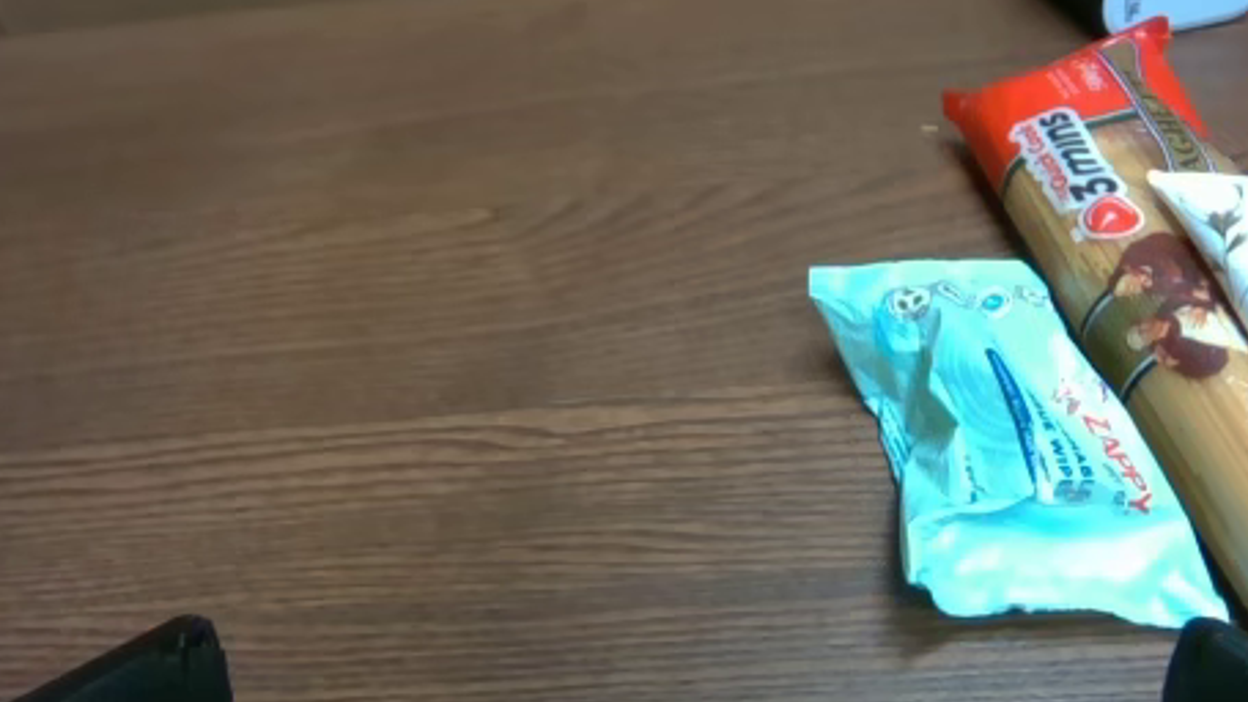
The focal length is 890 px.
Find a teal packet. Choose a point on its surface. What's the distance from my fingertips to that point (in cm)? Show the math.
Where the fingertips would meet: pixel (669, 669), depth: about 9.5 cm
Teal packet: pixel (1002, 431), depth: about 24.5 cm
Ahead = object depth - fingertip depth = 24.5 - 9.5 = 15.0 cm
Right of the fingertips: about 9.0 cm
Down from the fingertips: about -1.2 cm
Distance = sqrt(ahead^2 + right^2 + down^2) = sqrt(15.0^2 + 9.0^2 + (-1.2)^2) = 17.5 cm
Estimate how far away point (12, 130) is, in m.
0.503
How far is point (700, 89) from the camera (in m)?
0.456
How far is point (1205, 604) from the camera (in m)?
0.228
